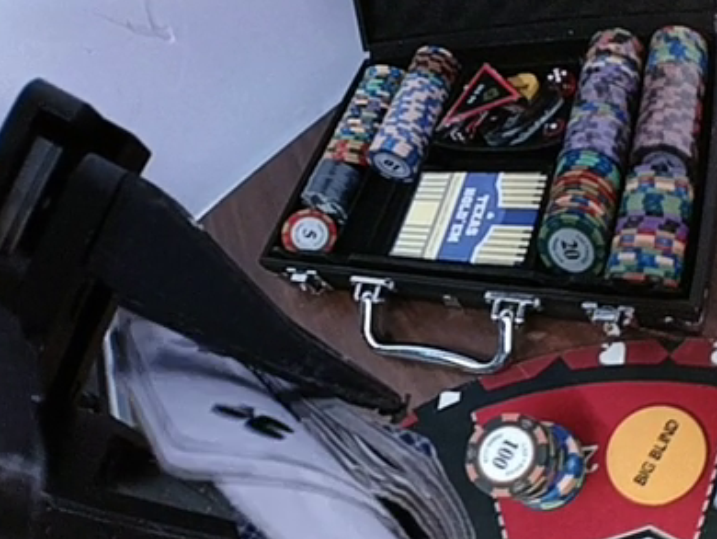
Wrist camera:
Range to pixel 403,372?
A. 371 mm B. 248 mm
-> A
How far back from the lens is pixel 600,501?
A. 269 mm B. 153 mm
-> A
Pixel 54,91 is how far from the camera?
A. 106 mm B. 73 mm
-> A
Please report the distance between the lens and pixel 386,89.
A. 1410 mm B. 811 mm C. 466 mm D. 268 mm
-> C
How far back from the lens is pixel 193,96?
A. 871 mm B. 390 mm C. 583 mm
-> C
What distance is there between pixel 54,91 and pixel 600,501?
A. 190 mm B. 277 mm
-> B
